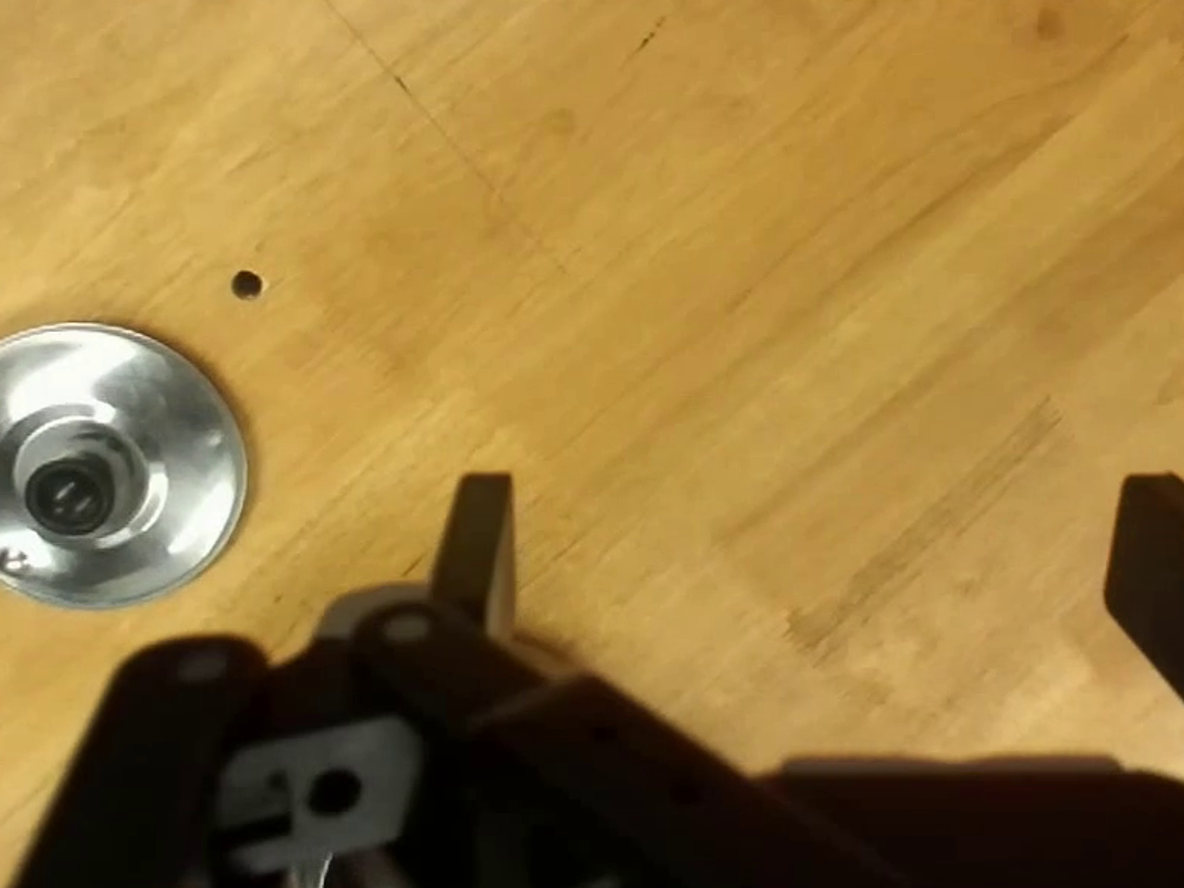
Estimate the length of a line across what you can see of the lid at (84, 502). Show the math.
True size ~ 9.4 cm
Edges: (84, 324), (84, 609)
Size in pixels = 609 - 324 = 285 px
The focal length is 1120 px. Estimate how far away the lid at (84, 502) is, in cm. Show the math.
Distance from the camera = focal length * true size / size in pixels = 1120 * 9.4 / 285 = 36.9 cm
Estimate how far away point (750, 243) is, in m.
0.387
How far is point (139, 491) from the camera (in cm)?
35.2
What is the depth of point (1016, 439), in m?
0.424
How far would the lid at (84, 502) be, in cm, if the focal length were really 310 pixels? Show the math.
Distance from the camera = focal length * true size / size in pixels = 310 * 9.4 / 285 = 10.2 cm
